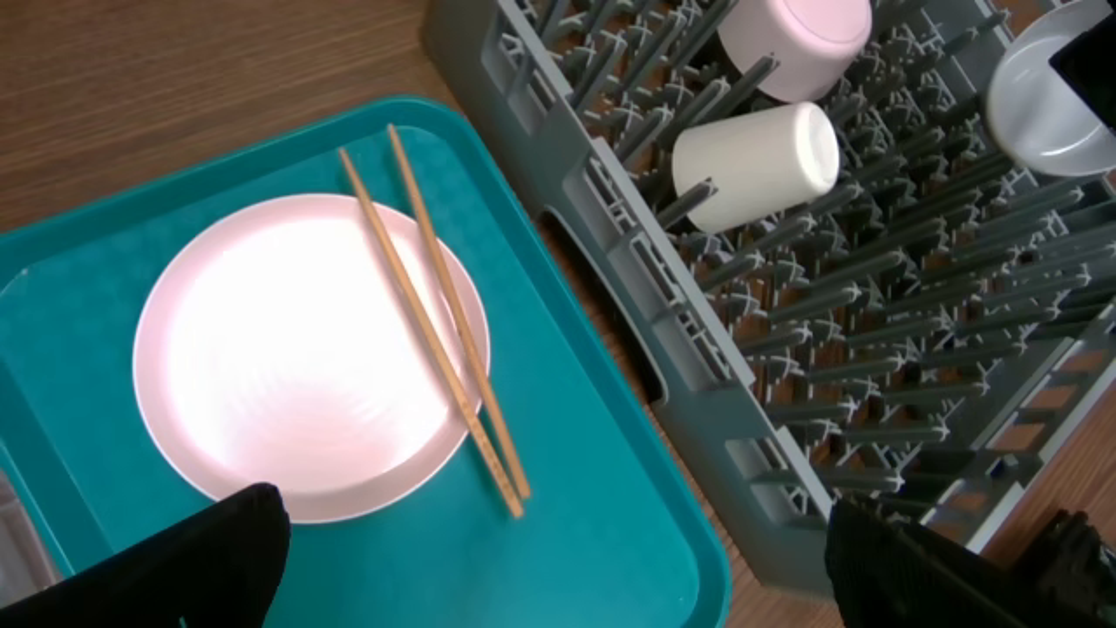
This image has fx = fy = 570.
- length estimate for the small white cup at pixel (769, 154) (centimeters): 10
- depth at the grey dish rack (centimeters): 43
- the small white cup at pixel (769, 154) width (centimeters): 6
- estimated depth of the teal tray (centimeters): 36
